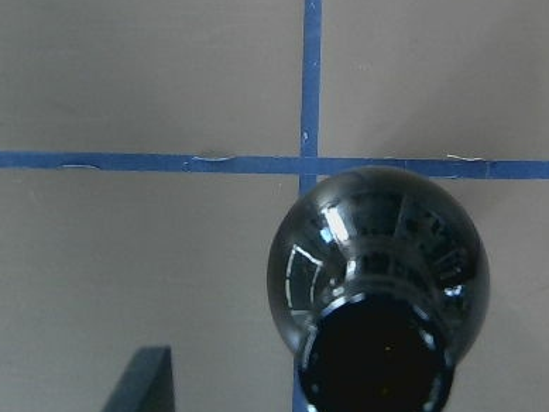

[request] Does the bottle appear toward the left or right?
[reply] right
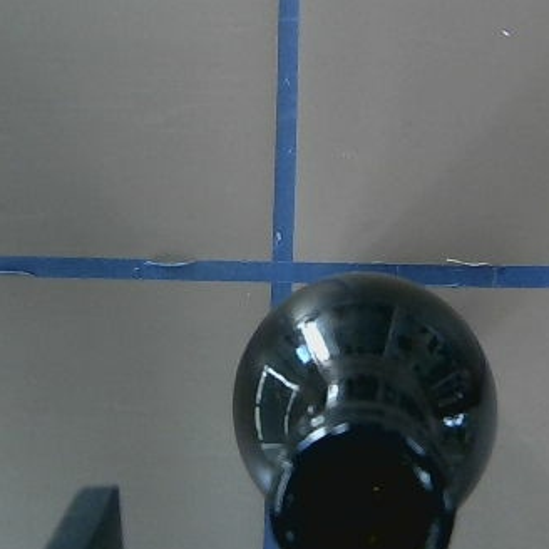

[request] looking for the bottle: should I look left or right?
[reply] right
